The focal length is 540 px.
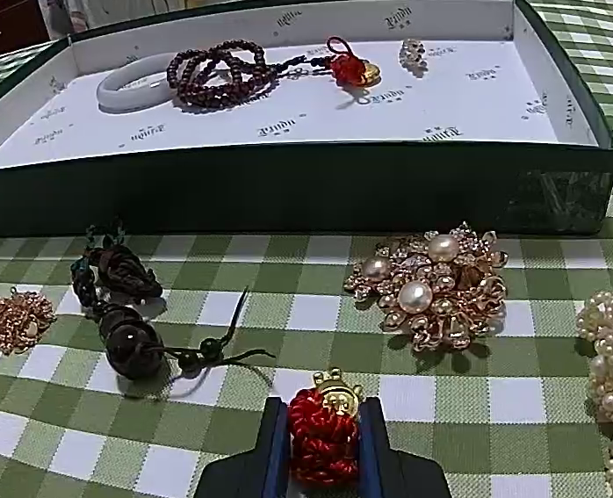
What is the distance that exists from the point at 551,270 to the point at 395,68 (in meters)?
0.177

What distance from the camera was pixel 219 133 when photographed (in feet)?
0.862

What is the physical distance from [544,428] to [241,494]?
0.078m

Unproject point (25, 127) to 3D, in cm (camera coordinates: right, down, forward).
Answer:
(-18.9, -8.4, 32.4)

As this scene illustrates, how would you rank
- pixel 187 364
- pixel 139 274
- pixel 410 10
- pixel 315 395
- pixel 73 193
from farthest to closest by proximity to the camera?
pixel 410 10 → pixel 73 193 → pixel 139 274 → pixel 187 364 → pixel 315 395

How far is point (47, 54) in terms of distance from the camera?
35.4cm

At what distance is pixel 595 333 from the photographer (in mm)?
130

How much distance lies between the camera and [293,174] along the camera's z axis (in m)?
0.175

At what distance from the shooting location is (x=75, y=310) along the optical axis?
0.586 feet

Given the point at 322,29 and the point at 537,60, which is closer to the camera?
the point at 537,60

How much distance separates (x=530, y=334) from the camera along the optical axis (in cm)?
14.4

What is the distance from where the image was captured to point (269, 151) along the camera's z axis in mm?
170

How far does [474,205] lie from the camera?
17.0cm

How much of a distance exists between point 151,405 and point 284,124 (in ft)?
0.520

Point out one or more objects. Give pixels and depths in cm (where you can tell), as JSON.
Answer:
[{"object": "dark bead bracelet", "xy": [219, 71]}, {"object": "pearl-set gold brooch", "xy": [434, 285], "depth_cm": 14.8}, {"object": "dark green tray", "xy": [252, 209], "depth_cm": 18.8}, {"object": "red tassel charm", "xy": [349, 68], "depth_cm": 28.0}, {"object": "black cord ornament", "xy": [125, 315]}, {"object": "red knotted charm", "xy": [320, 439], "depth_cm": 11.6}]

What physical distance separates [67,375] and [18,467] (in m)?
0.035

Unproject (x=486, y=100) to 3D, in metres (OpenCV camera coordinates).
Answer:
(0.089, -0.075, 0.253)

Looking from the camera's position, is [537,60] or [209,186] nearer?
[209,186]
